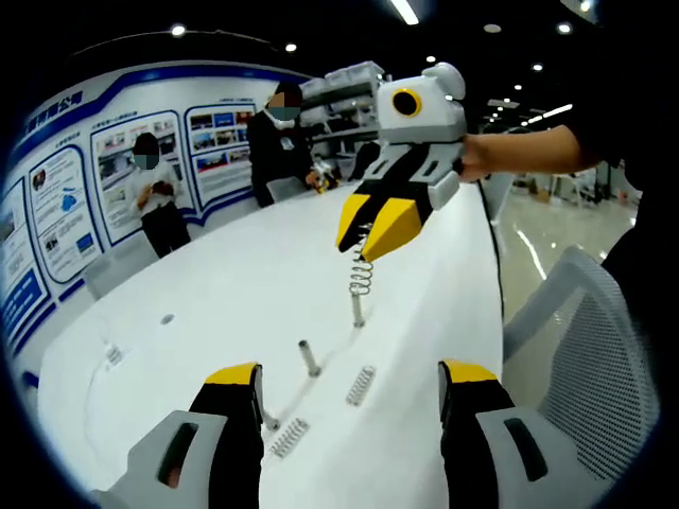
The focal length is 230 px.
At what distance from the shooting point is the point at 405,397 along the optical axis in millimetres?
214

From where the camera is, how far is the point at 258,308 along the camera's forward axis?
0.399 meters

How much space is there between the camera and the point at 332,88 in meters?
1.922

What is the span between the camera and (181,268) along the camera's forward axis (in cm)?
62.0

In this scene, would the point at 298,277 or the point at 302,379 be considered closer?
the point at 302,379

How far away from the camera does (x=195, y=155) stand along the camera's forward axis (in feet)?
5.480

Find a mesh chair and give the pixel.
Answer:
(594, 351)

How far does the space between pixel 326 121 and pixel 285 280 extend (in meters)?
2.184

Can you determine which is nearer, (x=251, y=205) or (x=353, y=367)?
(x=353, y=367)

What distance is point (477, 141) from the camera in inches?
7.46

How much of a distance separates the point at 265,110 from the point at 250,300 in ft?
4.638

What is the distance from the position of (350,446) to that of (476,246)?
524mm

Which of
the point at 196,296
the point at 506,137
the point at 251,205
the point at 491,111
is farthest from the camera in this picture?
the point at 491,111

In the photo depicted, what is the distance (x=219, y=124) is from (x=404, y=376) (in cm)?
260.4

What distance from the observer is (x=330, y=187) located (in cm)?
148.9

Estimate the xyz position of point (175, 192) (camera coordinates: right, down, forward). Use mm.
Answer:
(-1325, -525, 1326)

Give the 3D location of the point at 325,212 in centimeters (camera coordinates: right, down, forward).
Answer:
(-8.9, -20.4, 95.4)

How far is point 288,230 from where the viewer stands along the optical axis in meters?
0.795
